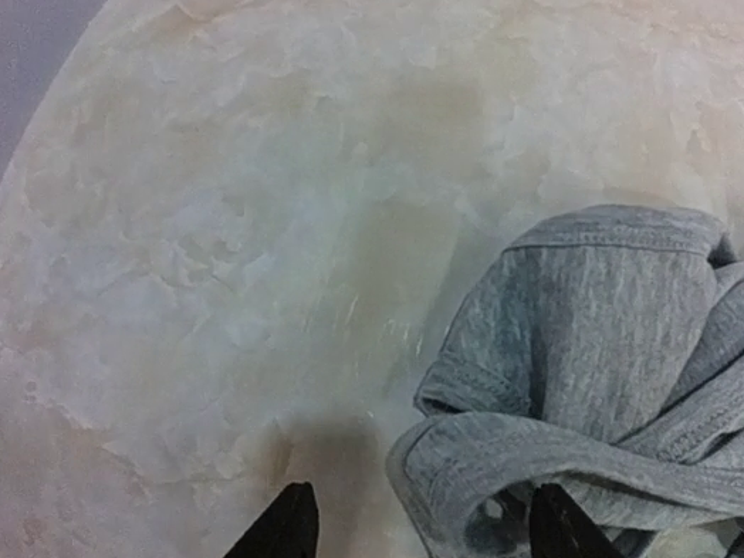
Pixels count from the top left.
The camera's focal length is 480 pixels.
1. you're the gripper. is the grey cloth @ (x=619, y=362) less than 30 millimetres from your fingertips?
No.
